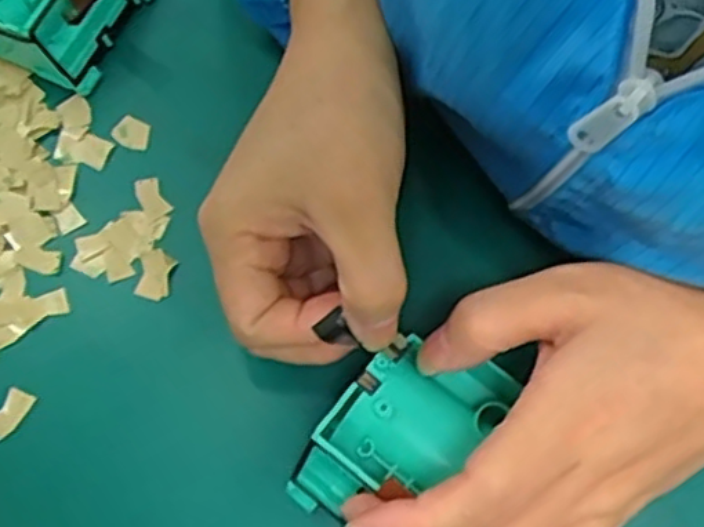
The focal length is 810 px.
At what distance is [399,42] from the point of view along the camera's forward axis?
11.52 inches

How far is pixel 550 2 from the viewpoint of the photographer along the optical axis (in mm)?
228

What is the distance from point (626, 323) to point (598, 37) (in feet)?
0.311

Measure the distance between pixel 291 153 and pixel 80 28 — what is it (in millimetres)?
148

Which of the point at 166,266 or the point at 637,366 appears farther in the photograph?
the point at 166,266

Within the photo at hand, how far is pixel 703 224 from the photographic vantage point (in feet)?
0.800

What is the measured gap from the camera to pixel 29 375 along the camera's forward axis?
32.7cm

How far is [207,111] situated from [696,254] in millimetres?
223

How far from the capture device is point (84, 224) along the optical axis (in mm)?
349

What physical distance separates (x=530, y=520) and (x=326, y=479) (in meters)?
0.077

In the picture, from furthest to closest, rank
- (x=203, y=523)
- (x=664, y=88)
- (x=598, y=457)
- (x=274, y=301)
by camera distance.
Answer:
(x=203, y=523), (x=274, y=301), (x=598, y=457), (x=664, y=88)

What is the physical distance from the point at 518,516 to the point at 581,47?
0.460 feet

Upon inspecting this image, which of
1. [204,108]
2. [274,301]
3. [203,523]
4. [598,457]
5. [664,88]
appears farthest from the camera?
[204,108]

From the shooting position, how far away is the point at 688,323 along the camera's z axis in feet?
0.876

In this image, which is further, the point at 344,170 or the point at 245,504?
the point at 245,504

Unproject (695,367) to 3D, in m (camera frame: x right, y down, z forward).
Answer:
(0.108, 0.033, 0.262)

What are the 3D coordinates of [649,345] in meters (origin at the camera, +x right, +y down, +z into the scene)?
(0.094, 0.026, 0.262)

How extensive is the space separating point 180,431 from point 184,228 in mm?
86

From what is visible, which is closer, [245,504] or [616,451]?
[616,451]

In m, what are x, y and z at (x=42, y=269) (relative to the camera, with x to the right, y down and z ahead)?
(-0.131, 0.003, 0.341)

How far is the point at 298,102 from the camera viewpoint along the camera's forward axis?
0.925 feet

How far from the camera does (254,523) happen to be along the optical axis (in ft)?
1.069

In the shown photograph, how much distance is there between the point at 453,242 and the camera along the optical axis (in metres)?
0.344
